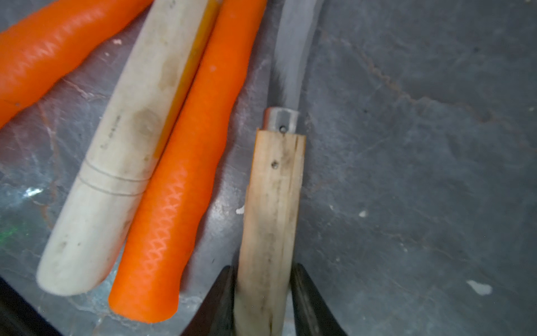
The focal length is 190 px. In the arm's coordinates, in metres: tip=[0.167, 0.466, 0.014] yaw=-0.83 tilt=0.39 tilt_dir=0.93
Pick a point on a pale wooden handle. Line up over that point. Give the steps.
Pale wooden handle: at (273, 189)
Going straight down, the gripper lands at: (264, 275)
Offset right in the picture ≈ 0.005 m
Offset up in the picture ≈ 0.044 m
Picture right, in the arm's axes = (cos(yaw), sin(yaw)) = (cos(-0.83), sin(-0.83)) = (0.675, -0.738)
Picture up, in the arm's axes = (-sin(yaw), cos(yaw)) = (0.738, 0.675)
Move = offset right * picture right + offset up * picture up = 0.005 * (0.675, -0.738) + 0.044 * (0.738, 0.675) = (0.036, 0.026) m
Goal = tip + move = (0.167, 0.466) + (0.036, 0.026) = (0.203, 0.492) m
Length of the move = sqrt(0.036^2 + 0.026^2) = 0.044 m
Lined up to begin with (within 0.02 m)? 0.044 >= 0.02, so no
